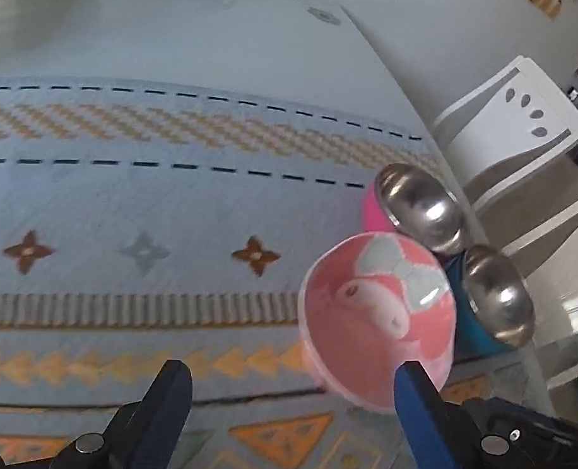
depth at the pink cartoon bowl:
13.3in
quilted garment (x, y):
quilted garment not visible
